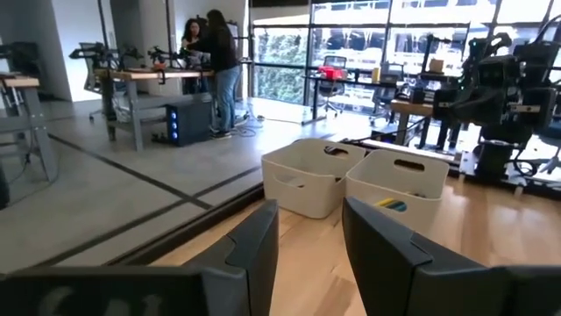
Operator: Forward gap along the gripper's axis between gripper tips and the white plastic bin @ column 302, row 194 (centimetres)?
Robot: 31.7
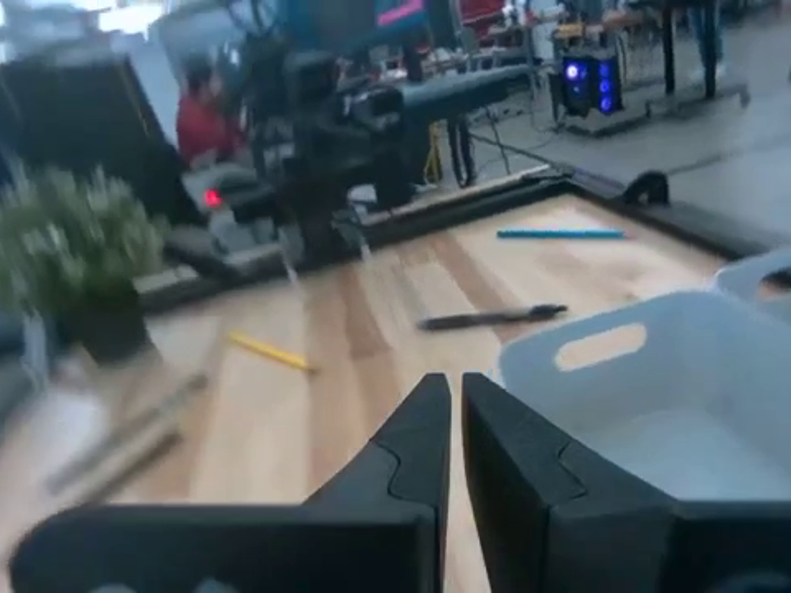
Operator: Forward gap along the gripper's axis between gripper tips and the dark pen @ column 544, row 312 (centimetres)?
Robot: 35.4
